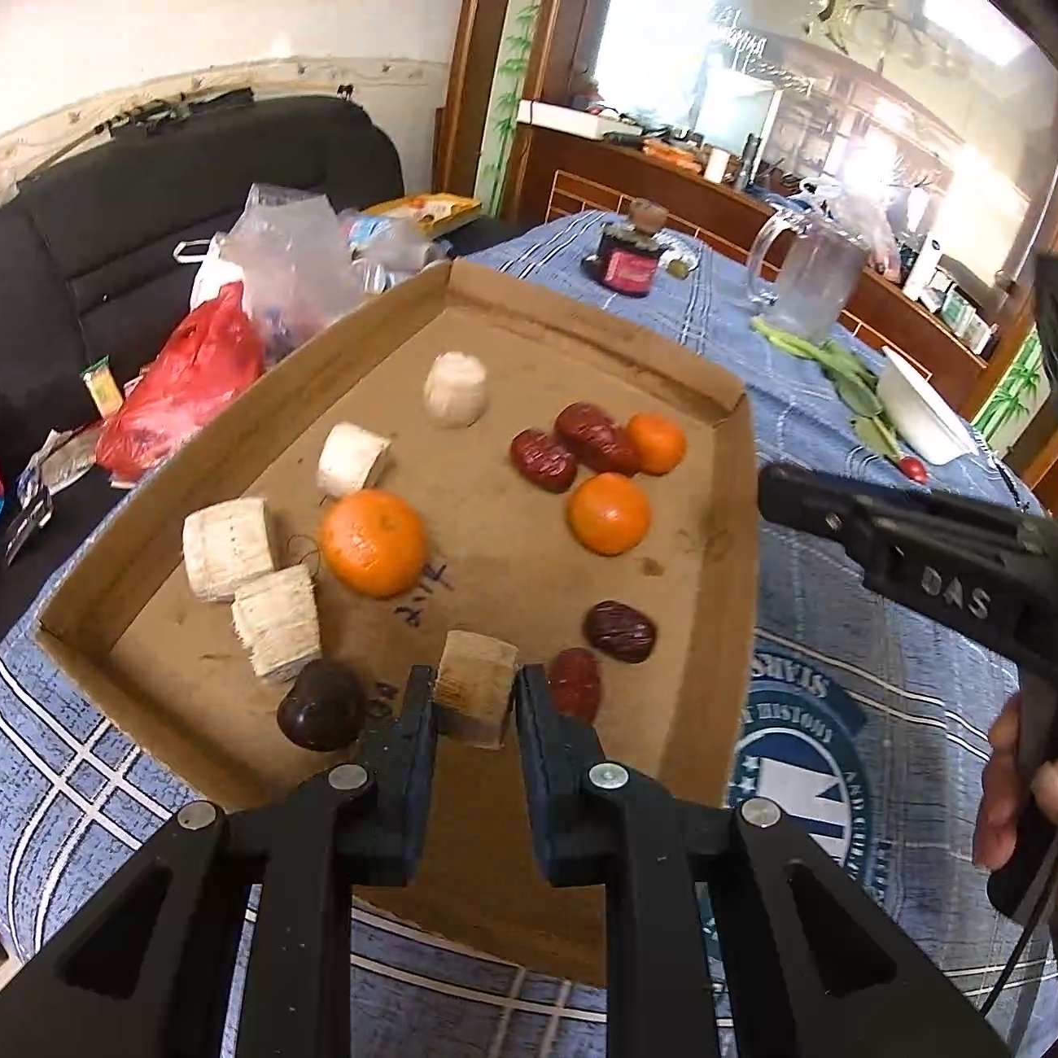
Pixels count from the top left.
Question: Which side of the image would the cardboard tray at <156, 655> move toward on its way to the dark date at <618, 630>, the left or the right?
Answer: right

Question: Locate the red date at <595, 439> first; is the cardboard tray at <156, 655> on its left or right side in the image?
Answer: left

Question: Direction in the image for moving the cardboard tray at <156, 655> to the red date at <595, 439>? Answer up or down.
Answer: up

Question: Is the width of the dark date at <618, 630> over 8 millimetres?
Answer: yes

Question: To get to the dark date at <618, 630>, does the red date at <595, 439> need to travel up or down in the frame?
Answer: down

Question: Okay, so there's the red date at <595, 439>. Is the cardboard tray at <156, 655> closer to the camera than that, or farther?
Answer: closer

